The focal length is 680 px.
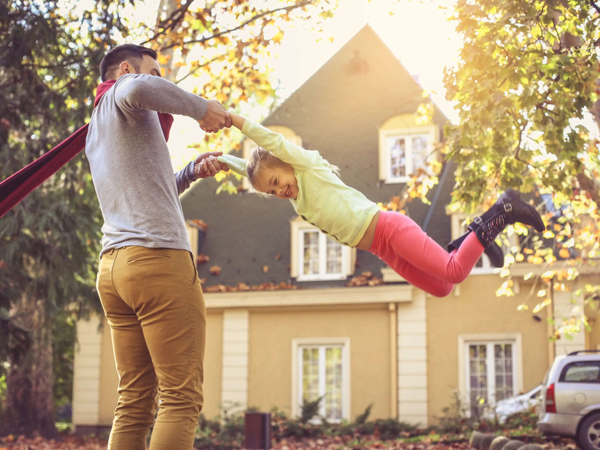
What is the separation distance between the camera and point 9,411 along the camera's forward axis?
1693cm

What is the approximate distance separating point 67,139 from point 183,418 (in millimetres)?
1481

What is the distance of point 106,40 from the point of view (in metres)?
9.56

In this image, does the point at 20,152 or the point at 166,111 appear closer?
the point at 166,111

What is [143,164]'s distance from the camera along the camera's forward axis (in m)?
3.13

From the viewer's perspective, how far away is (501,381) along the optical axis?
17.0 meters

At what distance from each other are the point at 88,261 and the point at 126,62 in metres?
8.07

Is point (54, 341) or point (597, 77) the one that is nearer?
point (597, 77)

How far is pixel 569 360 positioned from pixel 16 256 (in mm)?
8980

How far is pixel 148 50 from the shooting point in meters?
3.45

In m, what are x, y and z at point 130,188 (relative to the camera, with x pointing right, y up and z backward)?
(-0.77, 0.17, -3.10)

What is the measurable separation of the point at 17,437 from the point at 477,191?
13.5m

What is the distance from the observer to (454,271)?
4083 mm

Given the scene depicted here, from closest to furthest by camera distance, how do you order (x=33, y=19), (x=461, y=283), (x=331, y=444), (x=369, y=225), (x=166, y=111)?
(x=166, y=111), (x=369, y=225), (x=33, y=19), (x=331, y=444), (x=461, y=283)

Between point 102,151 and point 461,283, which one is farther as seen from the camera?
point 461,283

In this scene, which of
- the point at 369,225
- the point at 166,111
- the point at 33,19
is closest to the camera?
the point at 166,111

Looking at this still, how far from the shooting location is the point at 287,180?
4.26 meters

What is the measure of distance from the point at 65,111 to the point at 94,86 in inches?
22.6

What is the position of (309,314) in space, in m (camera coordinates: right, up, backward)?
(0.25, -2.42, -18.38)

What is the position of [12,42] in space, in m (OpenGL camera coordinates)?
(-3.90, 2.48, -9.21)

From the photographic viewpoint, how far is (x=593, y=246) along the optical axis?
1378 centimetres

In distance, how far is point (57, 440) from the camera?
16944 millimetres

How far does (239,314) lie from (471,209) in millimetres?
11529
